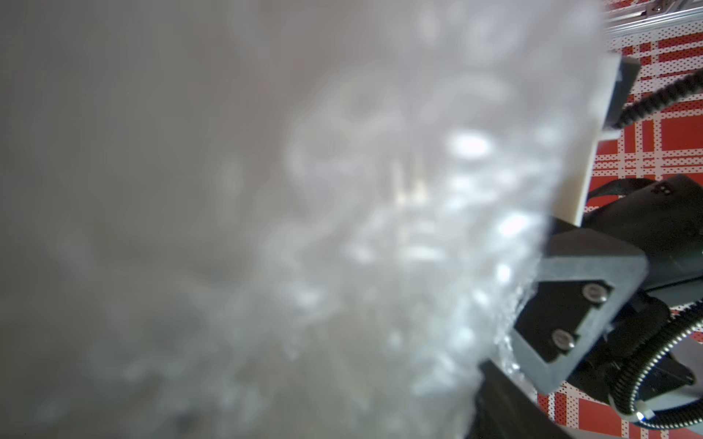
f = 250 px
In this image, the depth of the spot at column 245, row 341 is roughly 9.1 cm.
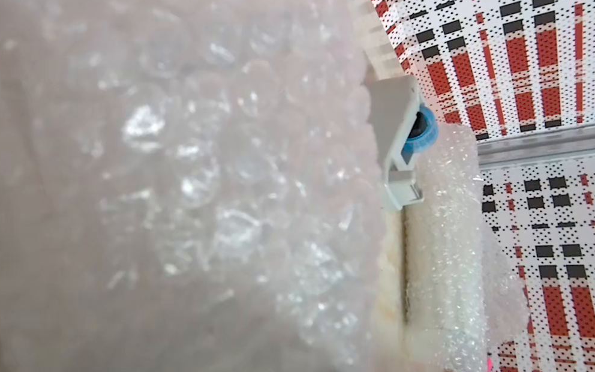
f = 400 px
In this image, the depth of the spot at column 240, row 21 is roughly 6.2 cm.
